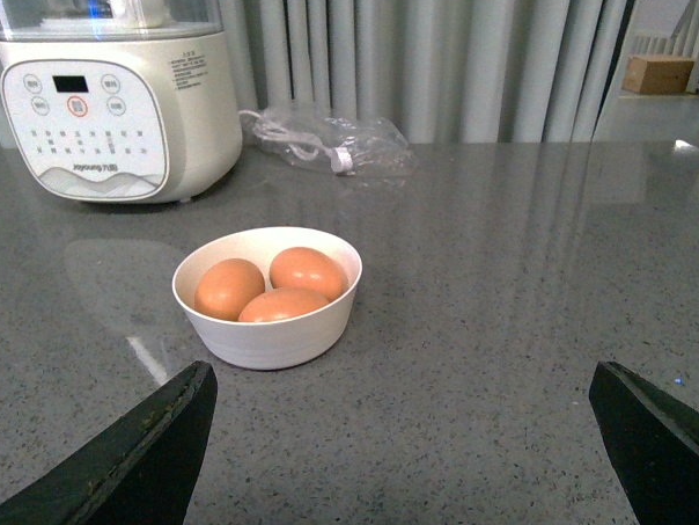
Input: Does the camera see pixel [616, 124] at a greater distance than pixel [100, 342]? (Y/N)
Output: Y
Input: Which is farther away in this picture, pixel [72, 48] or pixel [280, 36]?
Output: Of pixel [72, 48] and pixel [280, 36], the one sitting further away is pixel [280, 36].
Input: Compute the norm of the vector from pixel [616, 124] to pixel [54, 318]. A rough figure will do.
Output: From pixel [616, 124] to pixel [54, 318] it is 33 in.
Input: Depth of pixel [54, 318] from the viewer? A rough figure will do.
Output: The photo places pixel [54, 318] at a depth of 13 in.
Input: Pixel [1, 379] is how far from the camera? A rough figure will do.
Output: The photo places pixel [1, 379] at a depth of 11 in.
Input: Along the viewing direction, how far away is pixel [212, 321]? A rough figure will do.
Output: In this image, the depth of pixel [212, 321] is roughly 10 in.
